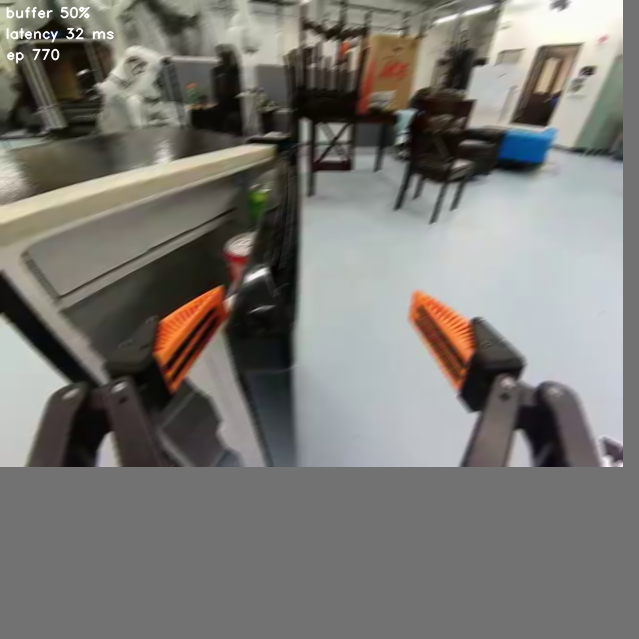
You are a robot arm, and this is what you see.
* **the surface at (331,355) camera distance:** 36 inches
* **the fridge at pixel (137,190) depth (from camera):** 11 inches
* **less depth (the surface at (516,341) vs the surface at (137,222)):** The surface at (137,222)
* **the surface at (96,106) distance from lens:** 159 inches
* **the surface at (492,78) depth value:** 216 inches
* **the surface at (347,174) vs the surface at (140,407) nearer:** The surface at (140,407)
